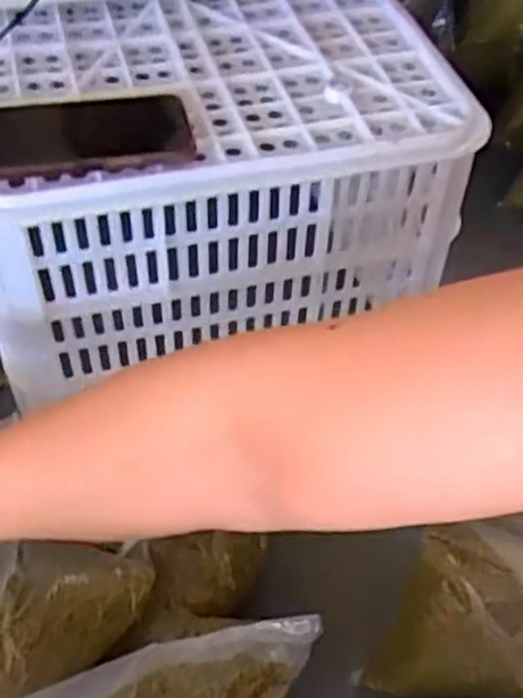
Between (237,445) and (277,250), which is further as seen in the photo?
(277,250)

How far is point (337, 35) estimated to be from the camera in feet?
2.31

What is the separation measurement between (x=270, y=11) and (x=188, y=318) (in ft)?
0.97

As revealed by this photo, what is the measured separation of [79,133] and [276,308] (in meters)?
0.21

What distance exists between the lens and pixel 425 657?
63.0 centimetres

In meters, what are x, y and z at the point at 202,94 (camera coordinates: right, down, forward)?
(-0.047, -0.203, 0.644)

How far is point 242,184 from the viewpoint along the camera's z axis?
56.6 cm

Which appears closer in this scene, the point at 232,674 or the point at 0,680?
the point at 0,680

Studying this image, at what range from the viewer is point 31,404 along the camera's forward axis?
0.71 metres

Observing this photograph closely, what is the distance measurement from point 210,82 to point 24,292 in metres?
0.23

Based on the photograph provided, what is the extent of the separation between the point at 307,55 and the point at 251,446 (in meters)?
0.47

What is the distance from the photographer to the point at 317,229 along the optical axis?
626 millimetres

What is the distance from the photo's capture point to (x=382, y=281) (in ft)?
2.34

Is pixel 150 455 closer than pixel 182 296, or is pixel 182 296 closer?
pixel 150 455

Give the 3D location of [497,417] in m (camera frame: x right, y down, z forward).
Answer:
(0.073, 0.021, 0.246)

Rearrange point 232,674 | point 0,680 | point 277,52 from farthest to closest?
point 277,52 → point 232,674 → point 0,680

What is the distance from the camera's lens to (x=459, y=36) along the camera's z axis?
1.08 meters

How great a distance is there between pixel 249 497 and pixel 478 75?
0.93 meters

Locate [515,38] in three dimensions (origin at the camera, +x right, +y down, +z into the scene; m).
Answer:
(0.331, -0.405, 1.045)

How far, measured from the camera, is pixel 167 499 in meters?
0.34

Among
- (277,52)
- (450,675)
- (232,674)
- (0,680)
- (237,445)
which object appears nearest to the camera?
(237,445)

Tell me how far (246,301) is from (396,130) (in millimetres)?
180

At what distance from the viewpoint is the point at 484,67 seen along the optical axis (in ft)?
3.57
